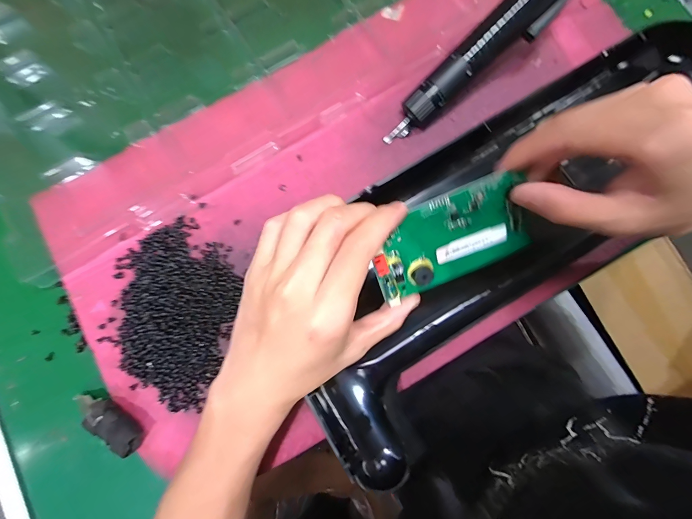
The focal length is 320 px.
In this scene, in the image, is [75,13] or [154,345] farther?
[75,13]

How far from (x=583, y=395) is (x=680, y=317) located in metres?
0.64

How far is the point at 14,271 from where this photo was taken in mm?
294

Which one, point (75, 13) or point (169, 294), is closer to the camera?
point (169, 294)

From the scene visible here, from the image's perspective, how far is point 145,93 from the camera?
1.098ft

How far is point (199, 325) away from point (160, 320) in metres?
0.03

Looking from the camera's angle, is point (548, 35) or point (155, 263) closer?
point (155, 263)

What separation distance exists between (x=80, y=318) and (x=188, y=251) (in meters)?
0.11

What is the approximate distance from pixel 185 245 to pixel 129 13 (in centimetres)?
27.5

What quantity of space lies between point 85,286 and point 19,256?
65mm

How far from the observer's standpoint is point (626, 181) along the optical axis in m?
0.17

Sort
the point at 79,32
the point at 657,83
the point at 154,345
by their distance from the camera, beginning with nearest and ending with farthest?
the point at 657,83, the point at 154,345, the point at 79,32

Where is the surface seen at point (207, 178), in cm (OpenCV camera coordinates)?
(-13.5, -7.9, 31.7)

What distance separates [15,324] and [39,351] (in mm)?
32

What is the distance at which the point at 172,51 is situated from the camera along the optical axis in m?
0.34

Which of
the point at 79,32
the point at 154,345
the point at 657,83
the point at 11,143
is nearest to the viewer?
the point at 657,83

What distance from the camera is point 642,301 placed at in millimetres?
814

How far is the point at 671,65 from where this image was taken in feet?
1.04

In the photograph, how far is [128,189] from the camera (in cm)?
31.4

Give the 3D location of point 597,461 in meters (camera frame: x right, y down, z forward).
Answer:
(0.190, 0.152, 0.242)

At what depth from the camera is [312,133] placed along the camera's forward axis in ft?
1.06

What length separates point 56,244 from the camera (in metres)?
0.30

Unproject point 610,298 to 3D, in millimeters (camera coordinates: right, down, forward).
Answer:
(688, 101, 834)
